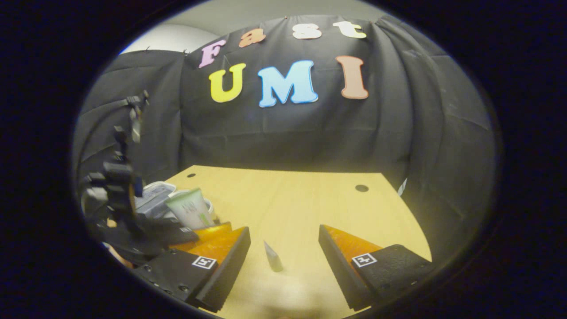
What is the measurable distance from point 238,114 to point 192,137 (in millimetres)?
500

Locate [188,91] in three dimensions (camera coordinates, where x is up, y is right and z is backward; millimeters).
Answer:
(684, -806, -810)

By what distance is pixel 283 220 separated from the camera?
351mm

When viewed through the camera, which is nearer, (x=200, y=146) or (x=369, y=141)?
(x=369, y=141)

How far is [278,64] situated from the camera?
0.593 meters

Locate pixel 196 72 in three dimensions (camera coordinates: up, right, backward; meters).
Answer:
(0.842, -0.724, -0.738)

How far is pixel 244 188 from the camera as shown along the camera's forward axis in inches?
21.17

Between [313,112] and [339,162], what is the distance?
1.046ft

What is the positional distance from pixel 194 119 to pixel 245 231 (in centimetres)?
109.7

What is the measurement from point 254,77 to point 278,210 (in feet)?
2.578

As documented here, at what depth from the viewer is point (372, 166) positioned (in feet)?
2.104

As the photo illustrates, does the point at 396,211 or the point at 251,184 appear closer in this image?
the point at 396,211

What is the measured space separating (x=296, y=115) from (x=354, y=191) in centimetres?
48.8

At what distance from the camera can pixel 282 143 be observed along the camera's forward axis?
75.0cm

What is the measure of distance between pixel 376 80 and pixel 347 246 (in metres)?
0.795

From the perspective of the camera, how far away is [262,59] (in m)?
0.603

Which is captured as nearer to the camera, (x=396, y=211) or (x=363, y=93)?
(x=396, y=211)

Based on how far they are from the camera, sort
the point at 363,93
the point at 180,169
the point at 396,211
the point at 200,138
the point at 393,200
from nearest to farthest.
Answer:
the point at 396,211 → the point at 393,200 → the point at 363,93 → the point at 200,138 → the point at 180,169

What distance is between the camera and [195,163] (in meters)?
1.007

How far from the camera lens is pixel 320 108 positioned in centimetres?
62.9

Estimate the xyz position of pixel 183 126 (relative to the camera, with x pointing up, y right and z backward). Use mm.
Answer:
(359, -857, -926)

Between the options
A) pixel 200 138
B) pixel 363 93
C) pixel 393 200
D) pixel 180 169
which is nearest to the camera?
pixel 393 200

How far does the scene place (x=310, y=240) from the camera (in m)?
0.275
